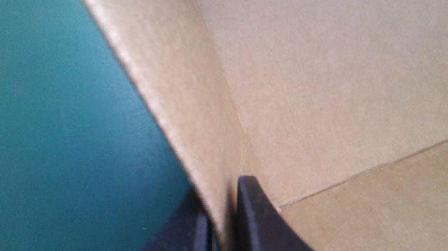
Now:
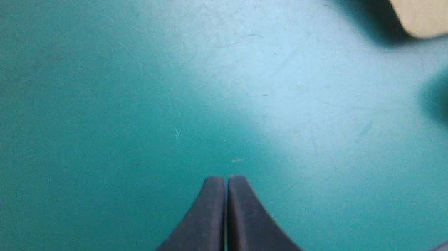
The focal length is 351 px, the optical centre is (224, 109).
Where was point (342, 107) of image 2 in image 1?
out of view
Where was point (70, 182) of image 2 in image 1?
out of view
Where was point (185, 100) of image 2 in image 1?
out of view
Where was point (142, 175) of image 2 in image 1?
out of view
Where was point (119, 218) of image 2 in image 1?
out of view
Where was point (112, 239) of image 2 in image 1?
out of view
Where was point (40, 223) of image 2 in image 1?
out of view
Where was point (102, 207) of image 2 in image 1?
out of view
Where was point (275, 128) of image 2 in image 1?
out of view
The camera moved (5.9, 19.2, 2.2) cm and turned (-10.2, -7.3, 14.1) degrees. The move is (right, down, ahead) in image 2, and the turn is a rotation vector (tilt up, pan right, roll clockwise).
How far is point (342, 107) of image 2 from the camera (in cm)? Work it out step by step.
Same point in image 1: out of view, so can't triangulate
Depth ≈ 25.8 cm
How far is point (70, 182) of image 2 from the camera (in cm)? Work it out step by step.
Same point in image 1: out of view, so can't triangulate
Depth ≈ 26.4 cm
